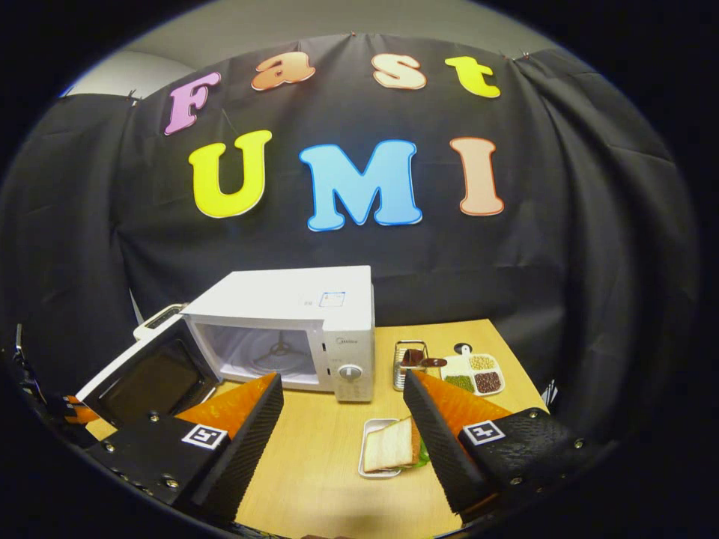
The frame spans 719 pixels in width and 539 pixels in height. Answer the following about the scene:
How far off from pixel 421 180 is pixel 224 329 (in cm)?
71.8

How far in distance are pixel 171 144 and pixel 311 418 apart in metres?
1.079

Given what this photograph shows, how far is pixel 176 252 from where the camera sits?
2.260 ft

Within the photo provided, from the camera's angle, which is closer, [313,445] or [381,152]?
[313,445]

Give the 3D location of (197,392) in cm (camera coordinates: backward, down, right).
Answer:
(-40.9, 34.1, -38.8)

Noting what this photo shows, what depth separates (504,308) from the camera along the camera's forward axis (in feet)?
2.614

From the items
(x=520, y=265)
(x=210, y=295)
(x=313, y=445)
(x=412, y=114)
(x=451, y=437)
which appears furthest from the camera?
(x=520, y=265)

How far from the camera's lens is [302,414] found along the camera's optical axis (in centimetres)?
43.0

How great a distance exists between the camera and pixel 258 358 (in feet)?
1.793

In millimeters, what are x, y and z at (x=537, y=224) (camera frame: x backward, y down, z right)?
(-692, -191, 660)

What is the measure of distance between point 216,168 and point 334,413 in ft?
2.823

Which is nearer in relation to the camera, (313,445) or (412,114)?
(313,445)

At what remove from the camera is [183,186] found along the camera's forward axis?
0.620m

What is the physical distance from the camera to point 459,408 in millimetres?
91

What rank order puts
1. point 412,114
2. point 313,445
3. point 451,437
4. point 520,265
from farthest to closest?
point 520,265 > point 412,114 > point 313,445 > point 451,437

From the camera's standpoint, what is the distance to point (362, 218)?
712 mm

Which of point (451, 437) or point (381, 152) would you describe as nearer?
point (451, 437)

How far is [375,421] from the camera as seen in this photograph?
1.284 ft

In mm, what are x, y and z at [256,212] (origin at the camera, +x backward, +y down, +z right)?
(-682, -206, -319)

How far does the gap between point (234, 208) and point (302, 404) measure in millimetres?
663

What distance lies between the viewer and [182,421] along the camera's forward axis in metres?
0.058

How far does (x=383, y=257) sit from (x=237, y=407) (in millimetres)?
685

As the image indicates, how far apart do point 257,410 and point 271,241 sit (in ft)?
2.264
